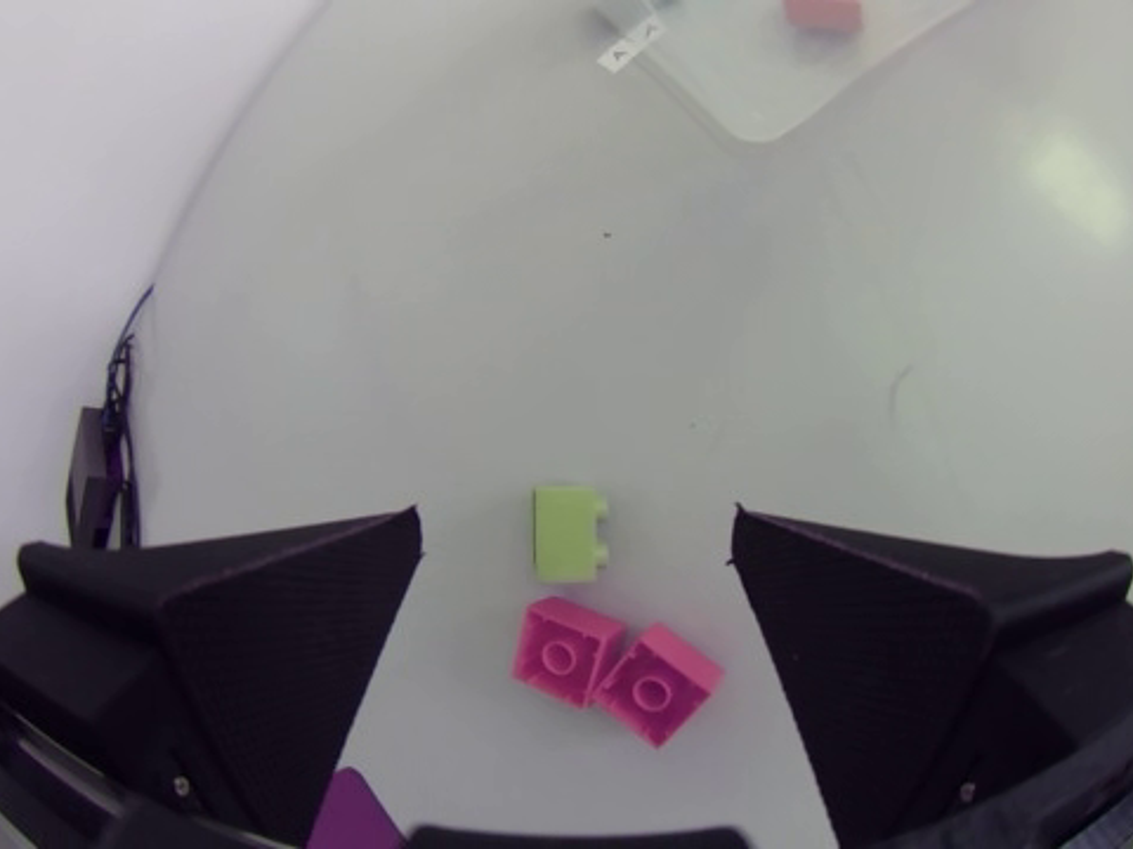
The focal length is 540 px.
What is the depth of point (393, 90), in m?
0.294
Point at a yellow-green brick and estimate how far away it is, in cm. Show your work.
Position in the image: (572, 531)
Edges: (571, 486), (571, 583)
Apparent size = 583 - 486 = 97 px
True size: about 3.1 cm
Depth = focal length * true size / apparent size = 540 * 3.1 / 97 = 17.3 cm
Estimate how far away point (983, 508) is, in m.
0.131
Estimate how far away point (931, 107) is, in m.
0.149
